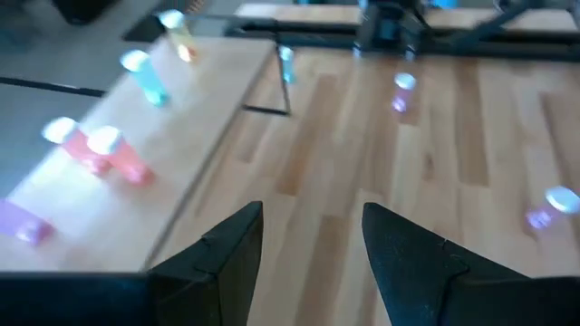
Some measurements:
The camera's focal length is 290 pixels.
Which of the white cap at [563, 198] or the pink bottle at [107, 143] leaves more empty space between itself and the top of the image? The white cap.
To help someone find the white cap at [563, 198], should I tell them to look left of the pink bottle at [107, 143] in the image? No.
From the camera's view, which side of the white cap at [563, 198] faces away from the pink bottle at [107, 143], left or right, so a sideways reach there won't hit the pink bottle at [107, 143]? Right.
